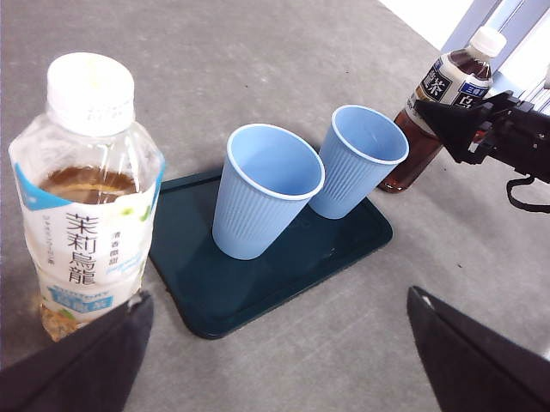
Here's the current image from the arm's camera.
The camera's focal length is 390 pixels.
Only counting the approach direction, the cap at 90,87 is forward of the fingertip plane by 5 cm.
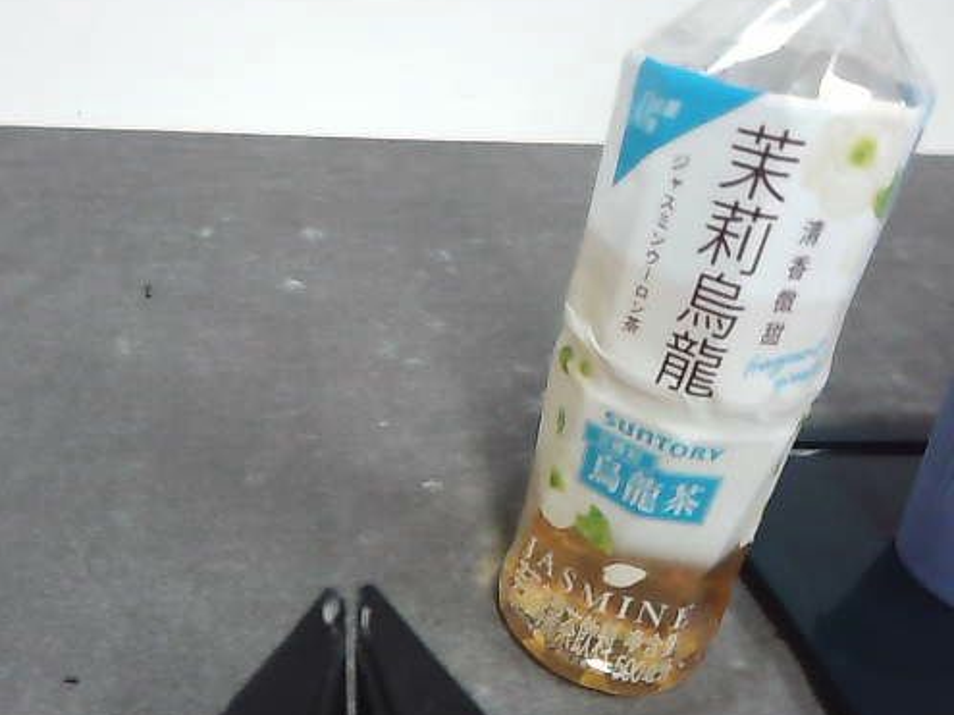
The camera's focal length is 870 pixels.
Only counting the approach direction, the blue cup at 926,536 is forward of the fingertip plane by 16 cm.
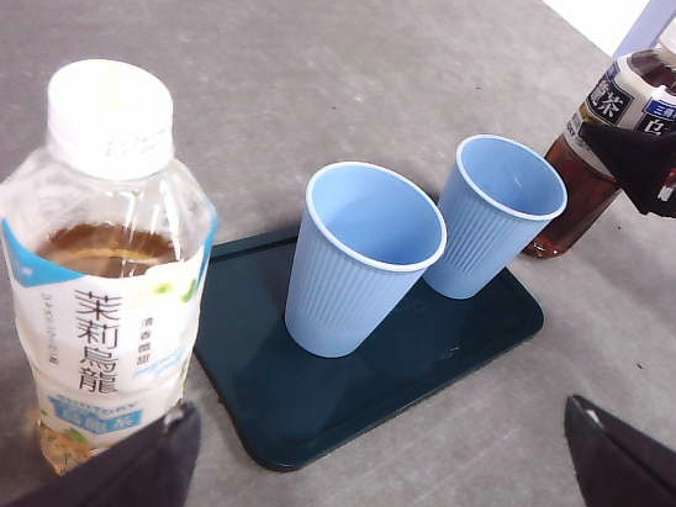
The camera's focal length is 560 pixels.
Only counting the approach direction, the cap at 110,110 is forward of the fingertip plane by 5 cm.
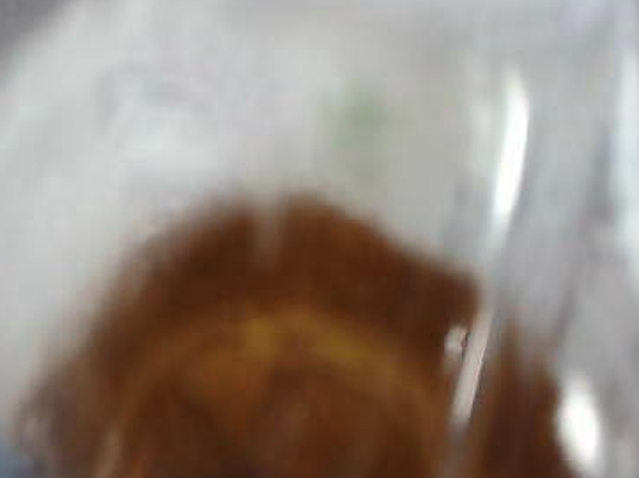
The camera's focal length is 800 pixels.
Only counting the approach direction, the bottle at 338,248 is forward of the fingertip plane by 15 cm.
